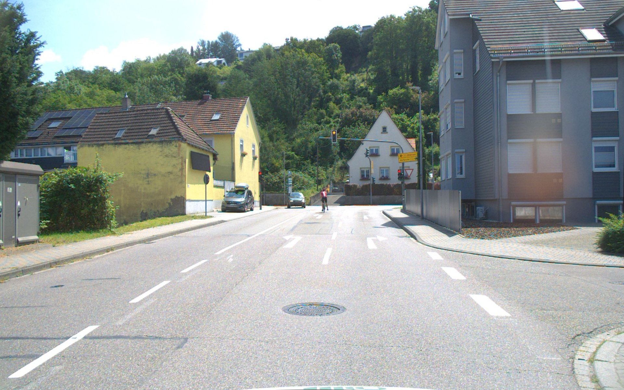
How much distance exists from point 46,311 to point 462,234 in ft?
44.6

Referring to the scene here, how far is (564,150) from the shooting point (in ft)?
79.6

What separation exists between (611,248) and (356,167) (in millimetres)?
56451

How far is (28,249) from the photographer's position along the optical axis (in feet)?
46.0

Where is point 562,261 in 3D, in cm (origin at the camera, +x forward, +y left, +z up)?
(1187, -556, -150)

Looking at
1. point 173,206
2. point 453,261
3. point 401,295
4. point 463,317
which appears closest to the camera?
point 463,317

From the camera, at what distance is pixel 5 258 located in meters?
12.5

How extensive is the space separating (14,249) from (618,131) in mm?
24353

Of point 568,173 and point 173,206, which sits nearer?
point 568,173

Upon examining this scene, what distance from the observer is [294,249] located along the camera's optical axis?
14259mm

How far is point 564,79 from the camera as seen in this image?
2429cm

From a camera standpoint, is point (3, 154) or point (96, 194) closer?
point (3, 154)

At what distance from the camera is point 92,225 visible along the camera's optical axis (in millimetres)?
18657

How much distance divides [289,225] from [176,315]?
693 inches

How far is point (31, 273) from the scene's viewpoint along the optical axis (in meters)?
10.8

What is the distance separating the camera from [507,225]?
808 inches

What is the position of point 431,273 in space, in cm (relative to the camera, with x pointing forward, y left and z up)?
(1007, -219, -150)

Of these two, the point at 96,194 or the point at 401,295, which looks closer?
the point at 401,295

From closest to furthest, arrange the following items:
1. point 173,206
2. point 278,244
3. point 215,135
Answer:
point 278,244
point 173,206
point 215,135

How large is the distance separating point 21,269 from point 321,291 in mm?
6559

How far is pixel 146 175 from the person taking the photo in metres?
34.4

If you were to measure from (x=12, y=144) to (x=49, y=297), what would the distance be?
6.02 metres

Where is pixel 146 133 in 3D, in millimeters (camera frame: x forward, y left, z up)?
(35476, 11542, 3736)
